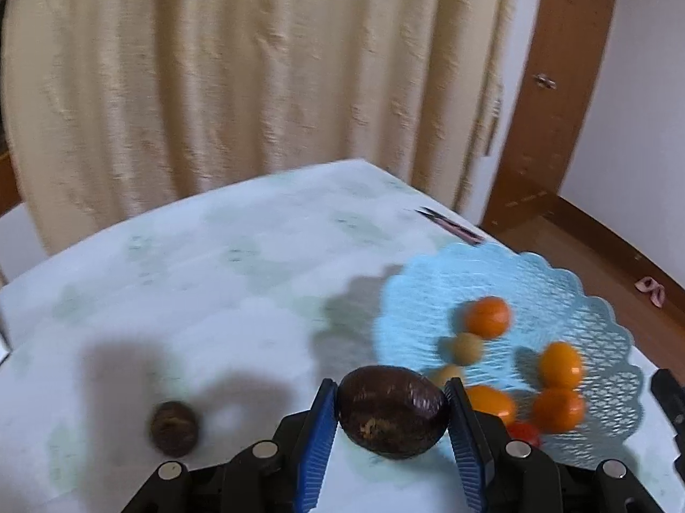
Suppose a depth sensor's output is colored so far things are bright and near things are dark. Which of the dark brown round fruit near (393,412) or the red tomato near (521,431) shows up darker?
the dark brown round fruit
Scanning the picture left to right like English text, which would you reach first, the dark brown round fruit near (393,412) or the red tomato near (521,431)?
the dark brown round fruit
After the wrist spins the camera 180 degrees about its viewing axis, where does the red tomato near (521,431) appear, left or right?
left
